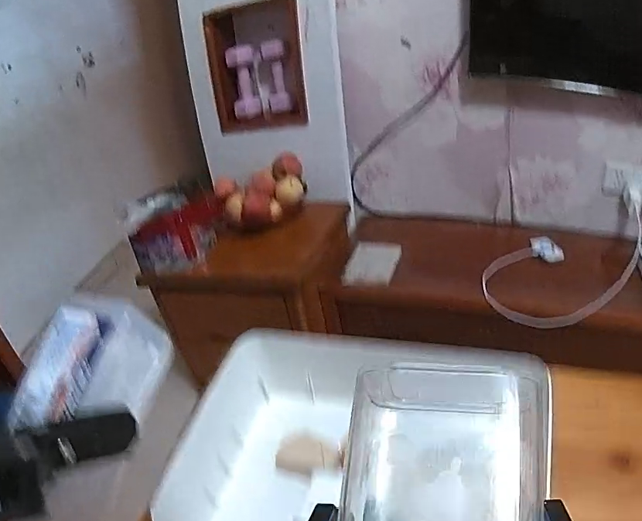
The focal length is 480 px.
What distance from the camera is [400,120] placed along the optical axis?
130.2cm

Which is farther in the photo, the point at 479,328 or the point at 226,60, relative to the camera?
the point at 226,60

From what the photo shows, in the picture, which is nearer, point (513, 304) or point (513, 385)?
point (513, 385)

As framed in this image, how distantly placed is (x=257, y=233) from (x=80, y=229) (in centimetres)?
136.1

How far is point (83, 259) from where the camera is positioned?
2.189 metres

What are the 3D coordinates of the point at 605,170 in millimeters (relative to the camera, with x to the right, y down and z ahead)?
(749, -292, 1141)

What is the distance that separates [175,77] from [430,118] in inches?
76.14

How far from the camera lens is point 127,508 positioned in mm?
1154

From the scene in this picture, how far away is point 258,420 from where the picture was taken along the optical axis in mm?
497

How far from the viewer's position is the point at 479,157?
4.183 feet

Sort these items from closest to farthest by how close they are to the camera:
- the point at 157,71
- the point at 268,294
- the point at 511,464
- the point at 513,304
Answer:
1. the point at 511,464
2. the point at 513,304
3. the point at 268,294
4. the point at 157,71

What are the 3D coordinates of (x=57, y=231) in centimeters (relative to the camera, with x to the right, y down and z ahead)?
(-125.3, -21.8, 202.8)

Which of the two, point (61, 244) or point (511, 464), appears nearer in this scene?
point (511, 464)

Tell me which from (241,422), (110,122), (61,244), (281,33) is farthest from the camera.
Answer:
(110,122)

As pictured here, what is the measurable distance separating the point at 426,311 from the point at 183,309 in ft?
2.078

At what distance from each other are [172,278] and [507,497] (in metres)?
1.157

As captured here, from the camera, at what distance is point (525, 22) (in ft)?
3.222

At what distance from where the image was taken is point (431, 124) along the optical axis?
127.5 cm

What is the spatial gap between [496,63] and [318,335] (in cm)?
82.2

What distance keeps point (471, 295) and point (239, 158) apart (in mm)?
792

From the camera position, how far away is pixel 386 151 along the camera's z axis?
1.371 metres

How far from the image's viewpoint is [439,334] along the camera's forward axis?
115.6 cm

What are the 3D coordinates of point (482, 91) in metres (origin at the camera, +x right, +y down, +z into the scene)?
(0.392, -0.470, 1.173)
